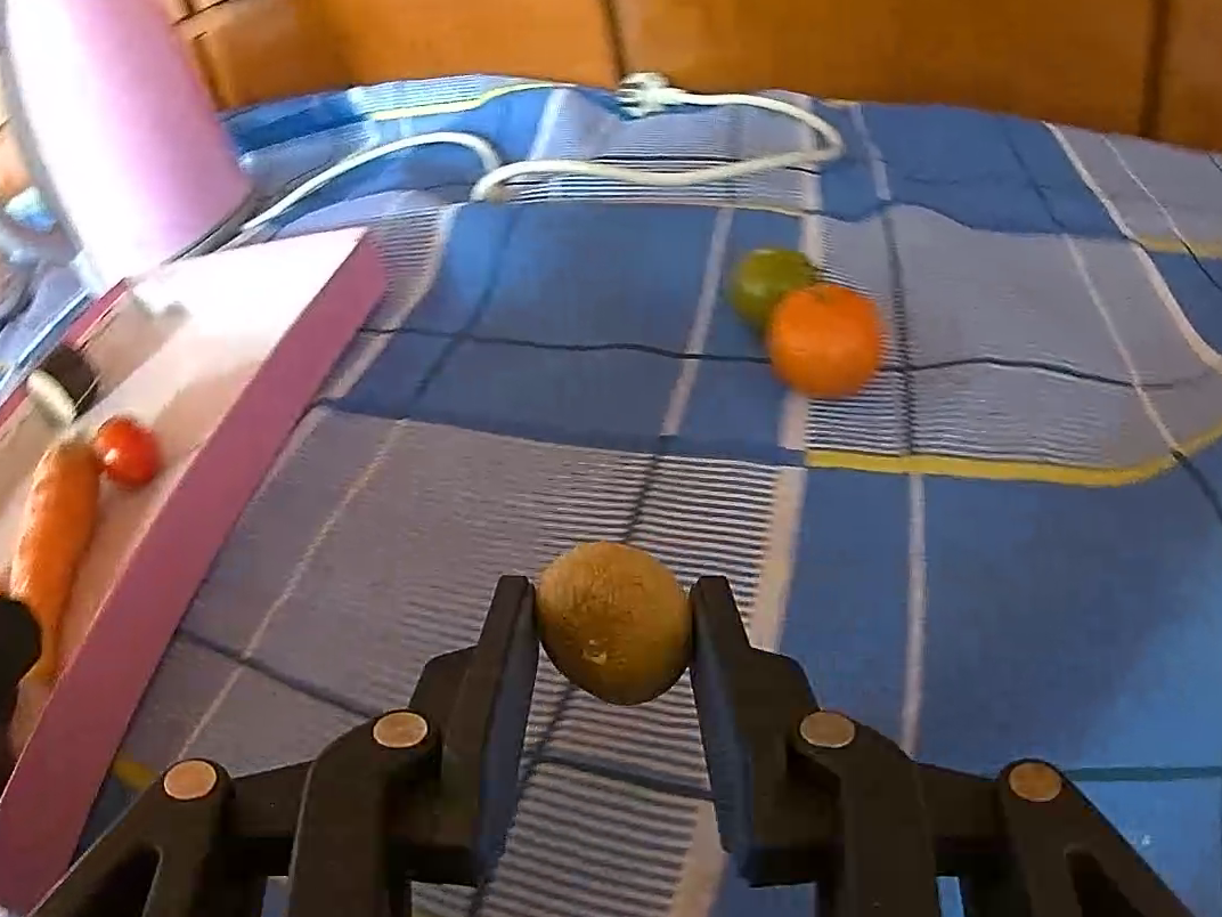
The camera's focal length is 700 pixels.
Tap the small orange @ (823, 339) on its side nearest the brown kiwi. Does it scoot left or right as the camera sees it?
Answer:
right
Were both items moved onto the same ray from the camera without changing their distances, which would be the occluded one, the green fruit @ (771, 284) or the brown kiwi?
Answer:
the green fruit
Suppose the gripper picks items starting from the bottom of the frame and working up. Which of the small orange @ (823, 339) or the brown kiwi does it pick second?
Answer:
the small orange
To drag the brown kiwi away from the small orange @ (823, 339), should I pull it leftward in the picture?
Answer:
yes
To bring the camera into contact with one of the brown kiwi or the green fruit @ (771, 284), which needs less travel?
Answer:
the brown kiwi
